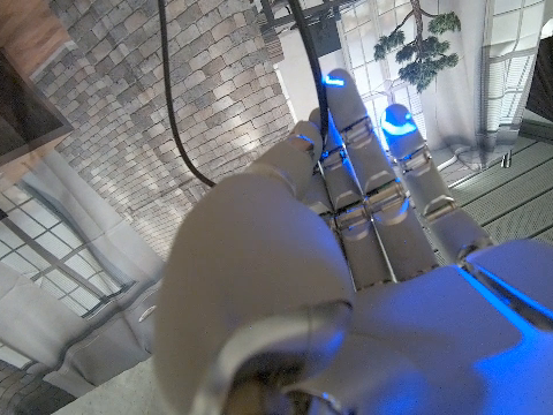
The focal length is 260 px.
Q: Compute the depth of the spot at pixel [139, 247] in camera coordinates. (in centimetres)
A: 62.7 centimetres
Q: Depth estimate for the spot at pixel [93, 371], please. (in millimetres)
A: 770 millimetres
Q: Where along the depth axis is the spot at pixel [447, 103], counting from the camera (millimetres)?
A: 583 millimetres
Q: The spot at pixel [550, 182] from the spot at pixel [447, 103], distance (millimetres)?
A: 1440 millimetres
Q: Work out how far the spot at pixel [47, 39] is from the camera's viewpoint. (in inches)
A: 17.8 inches
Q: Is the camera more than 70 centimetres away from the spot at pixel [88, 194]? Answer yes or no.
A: No
